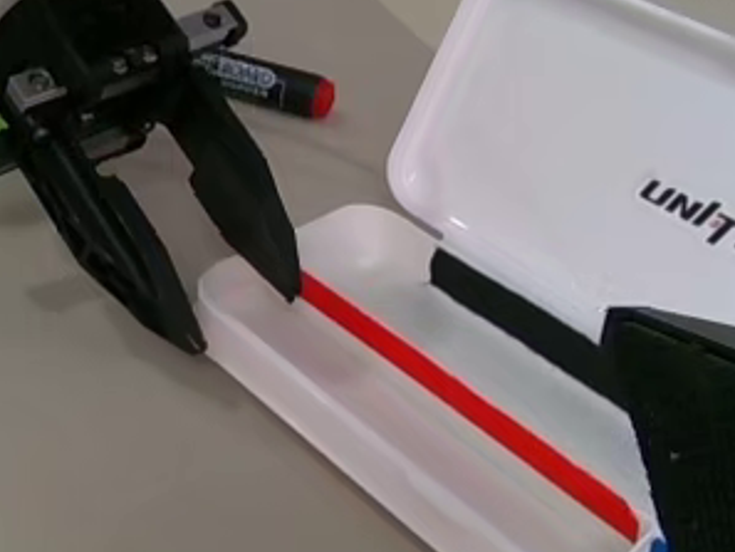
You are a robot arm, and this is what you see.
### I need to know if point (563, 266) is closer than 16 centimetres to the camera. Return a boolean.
false

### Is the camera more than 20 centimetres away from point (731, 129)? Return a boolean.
true

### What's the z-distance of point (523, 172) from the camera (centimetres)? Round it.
Its depth is about 30 centimetres.

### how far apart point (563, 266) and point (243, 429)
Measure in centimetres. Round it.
It comes to 10 centimetres.

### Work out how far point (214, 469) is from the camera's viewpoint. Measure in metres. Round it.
I'd estimate 0.26 metres.

